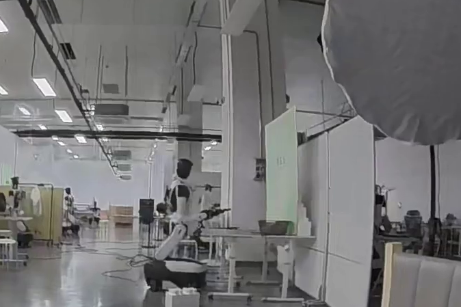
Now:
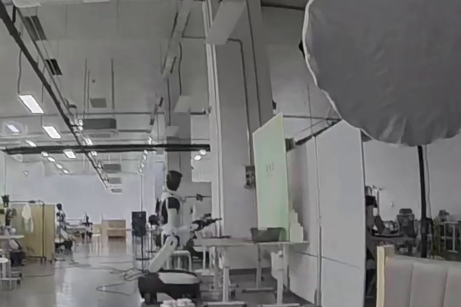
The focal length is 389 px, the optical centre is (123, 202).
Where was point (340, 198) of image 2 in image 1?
[349, 196]
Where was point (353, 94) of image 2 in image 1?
[369, 89]
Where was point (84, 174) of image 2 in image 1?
[94, 159]
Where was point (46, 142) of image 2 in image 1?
[57, 126]
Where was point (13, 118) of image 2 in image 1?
[25, 101]
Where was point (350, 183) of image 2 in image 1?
[360, 181]
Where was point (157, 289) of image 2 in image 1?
[163, 277]
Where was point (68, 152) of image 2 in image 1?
[79, 136]
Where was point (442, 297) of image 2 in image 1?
[448, 297]
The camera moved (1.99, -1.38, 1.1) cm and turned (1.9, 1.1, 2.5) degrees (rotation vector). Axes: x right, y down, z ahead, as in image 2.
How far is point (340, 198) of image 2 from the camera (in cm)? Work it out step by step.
Match in image 1: (349, 196)
Lens distortion: too large to triangulate
Estimated depth: about 300.9 cm
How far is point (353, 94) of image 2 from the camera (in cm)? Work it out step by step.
Match in image 1: (369, 89)
Lens distortion: too large to triangulate
Estimated depth: about 123.8 cm
